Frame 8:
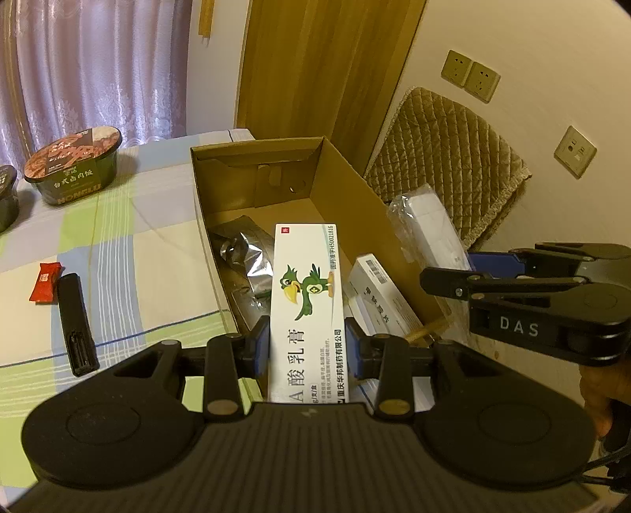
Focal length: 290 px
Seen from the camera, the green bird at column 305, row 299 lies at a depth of 14.8 centimeters.
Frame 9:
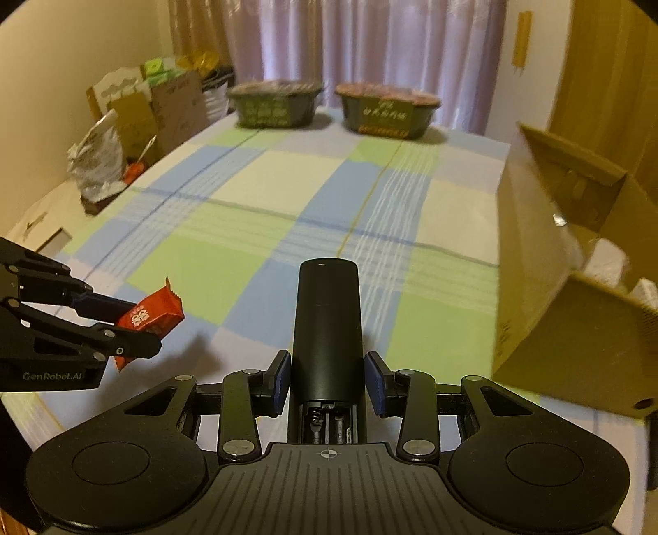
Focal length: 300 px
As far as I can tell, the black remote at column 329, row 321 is 13.5 centimeters from the camera.
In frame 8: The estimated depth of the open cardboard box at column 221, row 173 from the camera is 42.7 centimeters.
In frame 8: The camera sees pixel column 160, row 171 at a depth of 49.6 centimeters.
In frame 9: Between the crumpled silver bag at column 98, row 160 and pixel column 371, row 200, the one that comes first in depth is pixel column 371, row 200.
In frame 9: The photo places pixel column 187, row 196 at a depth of 40.5 centimeters.
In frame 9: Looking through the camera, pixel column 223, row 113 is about 137.0 centimeters away.
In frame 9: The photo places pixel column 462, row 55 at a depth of 98.8 centimeters.
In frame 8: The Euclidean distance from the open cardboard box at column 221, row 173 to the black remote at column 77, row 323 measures 30.5 centimeters.
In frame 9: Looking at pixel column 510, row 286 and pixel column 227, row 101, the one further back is pixel column 227, row 101.
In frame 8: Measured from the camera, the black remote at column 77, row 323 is 28.1 centimeters away.
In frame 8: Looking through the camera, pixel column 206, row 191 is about 43.9 centimeters away.
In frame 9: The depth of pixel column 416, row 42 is 102.7 centimeters.
